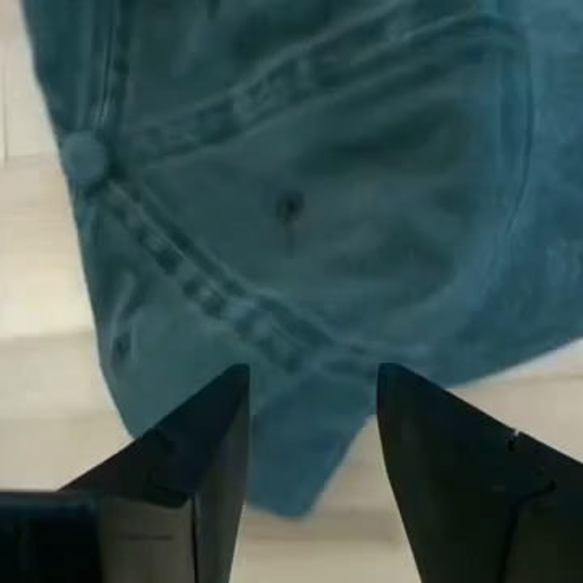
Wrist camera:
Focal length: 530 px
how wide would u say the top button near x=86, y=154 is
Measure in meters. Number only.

0.015

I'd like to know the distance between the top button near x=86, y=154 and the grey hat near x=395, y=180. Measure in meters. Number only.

0.099

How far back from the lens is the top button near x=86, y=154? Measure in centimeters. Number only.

17.1

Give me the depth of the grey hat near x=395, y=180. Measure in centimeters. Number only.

14.8

